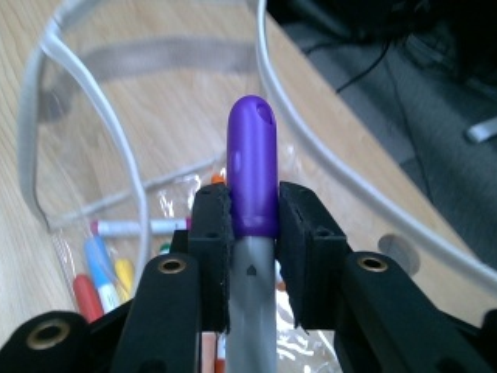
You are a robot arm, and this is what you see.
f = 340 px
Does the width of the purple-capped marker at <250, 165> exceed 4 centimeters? no
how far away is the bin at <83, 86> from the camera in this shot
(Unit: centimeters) 15.0 centimeters
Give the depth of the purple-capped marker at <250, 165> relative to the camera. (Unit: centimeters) 10.3 centimeters
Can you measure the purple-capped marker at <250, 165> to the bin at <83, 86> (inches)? 3.7 inches
